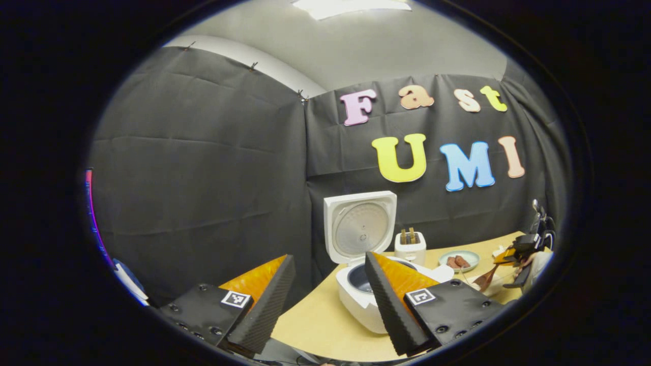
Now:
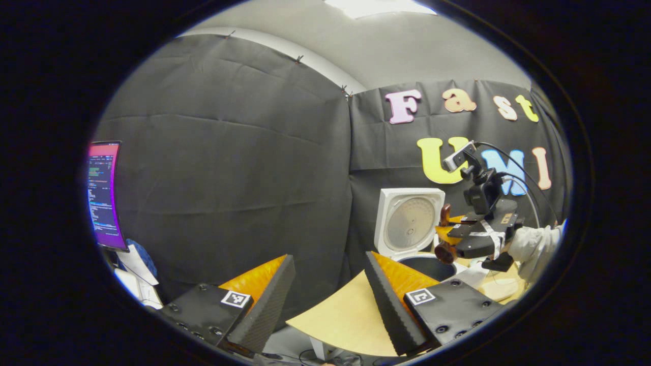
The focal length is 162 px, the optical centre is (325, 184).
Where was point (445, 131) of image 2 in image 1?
[401, 129]
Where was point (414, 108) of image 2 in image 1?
[368, 108]
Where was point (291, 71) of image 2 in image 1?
[244, 80]
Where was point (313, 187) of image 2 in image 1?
[268, 197]
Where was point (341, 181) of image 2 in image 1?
[298, 188]
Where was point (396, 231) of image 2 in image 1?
[347, 239]
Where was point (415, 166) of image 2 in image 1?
[371, 167]
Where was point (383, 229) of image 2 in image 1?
[331, 238]
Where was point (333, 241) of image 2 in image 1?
[298, 248]
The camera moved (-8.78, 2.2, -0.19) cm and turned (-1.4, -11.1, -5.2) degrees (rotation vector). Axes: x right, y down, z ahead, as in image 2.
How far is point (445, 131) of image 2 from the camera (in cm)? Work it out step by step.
Match in image 1: (401, 129)
Lens distortion: too large to triangulate
Depth ≈ 82.5 cm
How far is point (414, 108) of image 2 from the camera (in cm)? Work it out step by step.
Match in image 1: (368, 108)
Lens distortion: too large to triangulate
Depth ≈ 99.1 cm
